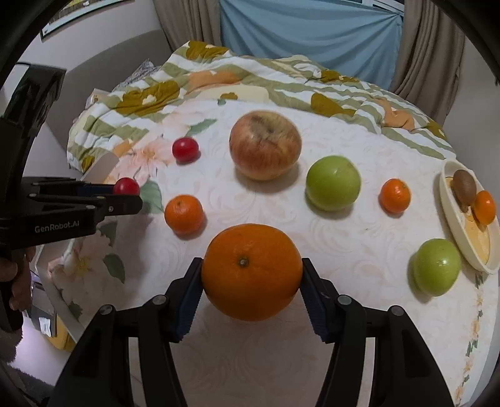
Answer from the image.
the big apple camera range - 0.152 metres
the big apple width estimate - 0.068 metres
